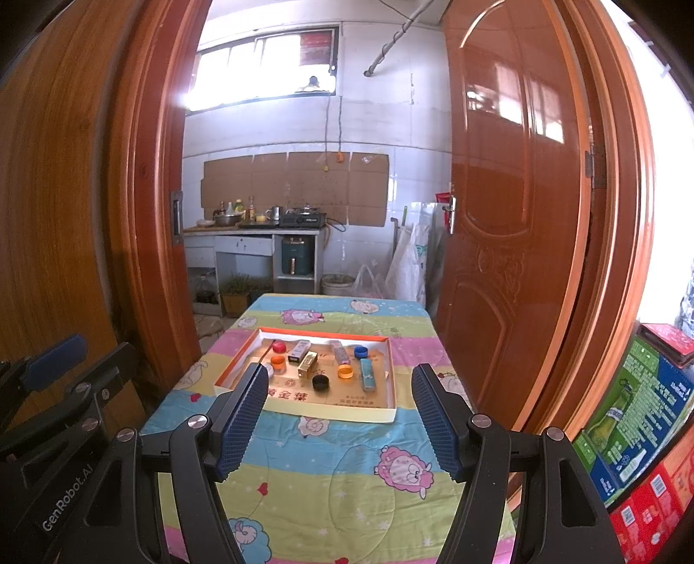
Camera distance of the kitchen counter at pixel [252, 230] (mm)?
1844 mm
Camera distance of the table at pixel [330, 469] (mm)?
299 mm
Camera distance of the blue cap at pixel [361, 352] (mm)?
565 mm
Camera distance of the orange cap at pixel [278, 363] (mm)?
503 mm
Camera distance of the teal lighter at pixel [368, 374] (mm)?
477 mm
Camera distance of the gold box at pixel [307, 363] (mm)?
492 mm
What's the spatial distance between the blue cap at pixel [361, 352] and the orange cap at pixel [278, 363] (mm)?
178 mm
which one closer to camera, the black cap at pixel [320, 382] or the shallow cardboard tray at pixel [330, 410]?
The shallow cardboard tray
